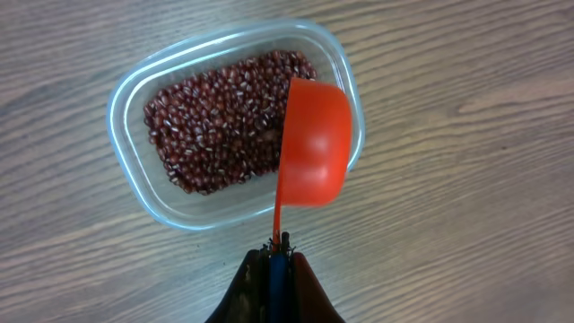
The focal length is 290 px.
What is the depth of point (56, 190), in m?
0.239
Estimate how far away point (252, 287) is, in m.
0.067
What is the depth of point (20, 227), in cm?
23.9
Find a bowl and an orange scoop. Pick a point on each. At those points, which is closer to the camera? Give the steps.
Bowl: at (212, 50), depth ~ 17.9 cm
Orange scoop: at (316, 144), depth ~ 11.8 cm
Depths: 11.8 < 17.9
Answer: orange scoop
